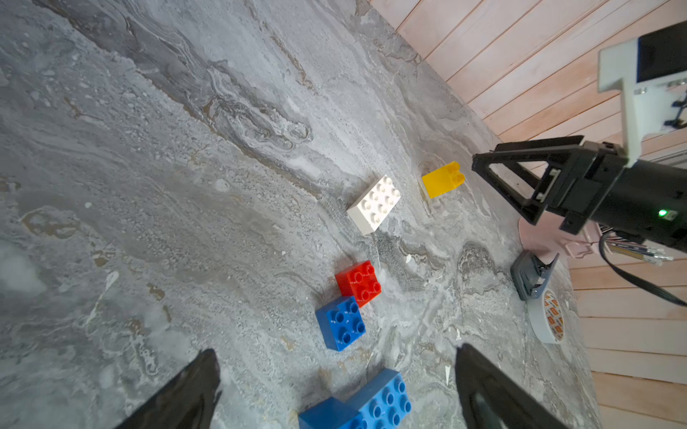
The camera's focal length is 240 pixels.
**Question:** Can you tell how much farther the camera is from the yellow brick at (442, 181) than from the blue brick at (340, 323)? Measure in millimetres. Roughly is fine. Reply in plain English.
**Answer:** 126 millimeters behind.

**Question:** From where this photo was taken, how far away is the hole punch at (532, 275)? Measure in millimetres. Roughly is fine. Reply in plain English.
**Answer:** It's 428 millimeters away.

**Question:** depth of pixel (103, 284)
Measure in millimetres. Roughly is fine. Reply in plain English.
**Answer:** That's 139 millimeters.

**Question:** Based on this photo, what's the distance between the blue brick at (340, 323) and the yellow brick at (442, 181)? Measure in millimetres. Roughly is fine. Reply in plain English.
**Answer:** Around 224 millimeters, point to point.

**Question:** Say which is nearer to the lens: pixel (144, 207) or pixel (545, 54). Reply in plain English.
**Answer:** Pretty sure it's pixel (144, 207).

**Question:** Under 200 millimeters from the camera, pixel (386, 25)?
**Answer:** No

